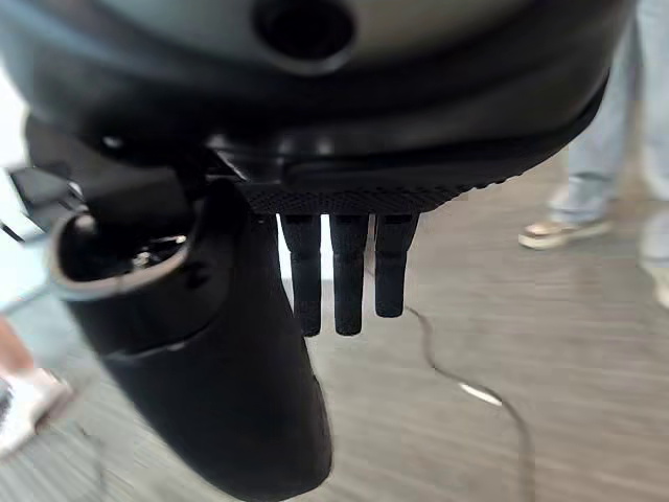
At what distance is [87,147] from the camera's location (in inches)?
2.03

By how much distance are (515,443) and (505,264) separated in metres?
0.608

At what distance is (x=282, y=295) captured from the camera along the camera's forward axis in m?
0.077

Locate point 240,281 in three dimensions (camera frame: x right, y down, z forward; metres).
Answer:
(-0.019, 0.004, 0.064)

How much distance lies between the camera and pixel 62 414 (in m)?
0.996

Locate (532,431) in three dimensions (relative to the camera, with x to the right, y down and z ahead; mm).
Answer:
(385, 328, 610)

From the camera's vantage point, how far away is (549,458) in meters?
0.565

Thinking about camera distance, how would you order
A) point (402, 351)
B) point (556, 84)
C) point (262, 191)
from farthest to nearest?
point (402, 351)
point (262, 191)
point (556, 84)

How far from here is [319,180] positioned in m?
0.062

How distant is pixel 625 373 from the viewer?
0.652 metres

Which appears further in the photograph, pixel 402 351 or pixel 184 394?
pixel 402 351

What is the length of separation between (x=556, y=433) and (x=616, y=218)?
86.9cm

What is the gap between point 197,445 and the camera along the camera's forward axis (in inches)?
2.91

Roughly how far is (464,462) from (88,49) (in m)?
0.742

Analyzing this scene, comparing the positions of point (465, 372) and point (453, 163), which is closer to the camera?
point (453, 163)

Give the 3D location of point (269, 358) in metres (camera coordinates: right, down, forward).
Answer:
(-0.015, 0.023, 0.074)

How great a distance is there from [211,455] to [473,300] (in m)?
0.985

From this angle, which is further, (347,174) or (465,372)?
(465,372)

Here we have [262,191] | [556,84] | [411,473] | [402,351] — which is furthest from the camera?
[402,351]

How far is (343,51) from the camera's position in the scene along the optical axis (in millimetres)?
44

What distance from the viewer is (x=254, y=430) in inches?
3.06

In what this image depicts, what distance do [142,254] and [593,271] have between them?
116.9 cm

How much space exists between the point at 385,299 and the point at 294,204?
0.288ft
